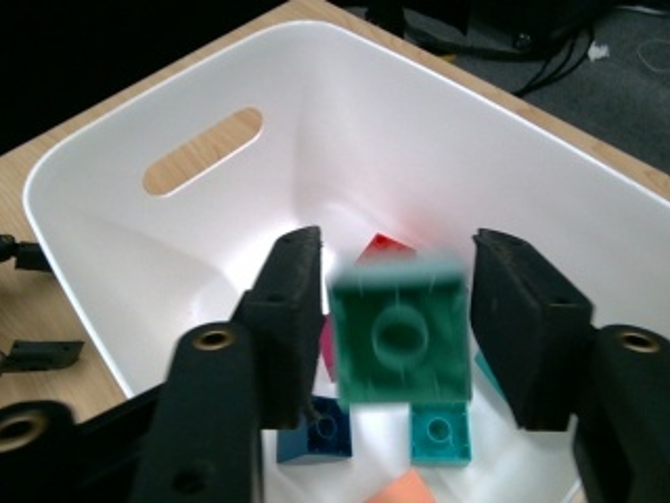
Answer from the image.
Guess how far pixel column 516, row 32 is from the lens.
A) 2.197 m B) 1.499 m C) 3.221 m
B

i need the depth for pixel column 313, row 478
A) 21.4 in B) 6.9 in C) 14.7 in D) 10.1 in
D

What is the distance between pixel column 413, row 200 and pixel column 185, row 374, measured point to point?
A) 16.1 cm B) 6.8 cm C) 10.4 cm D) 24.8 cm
D

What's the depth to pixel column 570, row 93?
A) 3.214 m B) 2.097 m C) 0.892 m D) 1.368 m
D

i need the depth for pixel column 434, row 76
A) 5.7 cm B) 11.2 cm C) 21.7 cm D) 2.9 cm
C

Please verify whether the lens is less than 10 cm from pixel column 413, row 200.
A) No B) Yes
A

